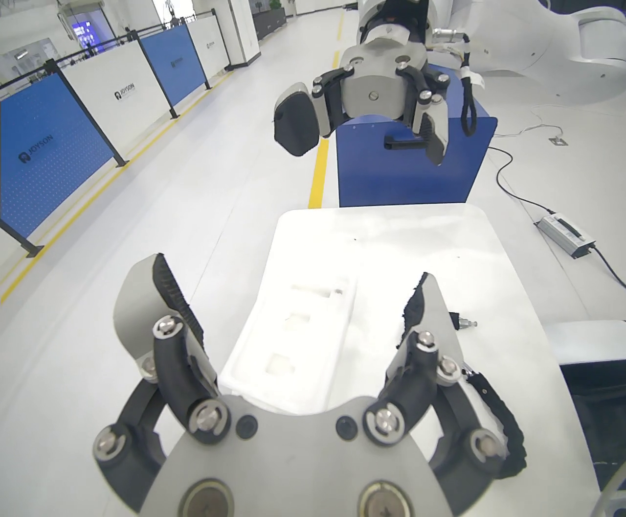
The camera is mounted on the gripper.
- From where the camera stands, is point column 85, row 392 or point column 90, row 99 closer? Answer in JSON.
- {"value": "point column 85, row 392"}
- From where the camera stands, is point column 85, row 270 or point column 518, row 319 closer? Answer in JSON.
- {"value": "point column 518, row 319"}
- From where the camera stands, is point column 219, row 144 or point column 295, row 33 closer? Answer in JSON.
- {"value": "point column 219, row 144"}
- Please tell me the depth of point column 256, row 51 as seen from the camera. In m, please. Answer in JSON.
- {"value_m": 5.27}
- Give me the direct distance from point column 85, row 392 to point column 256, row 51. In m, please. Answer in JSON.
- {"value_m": 7.00}
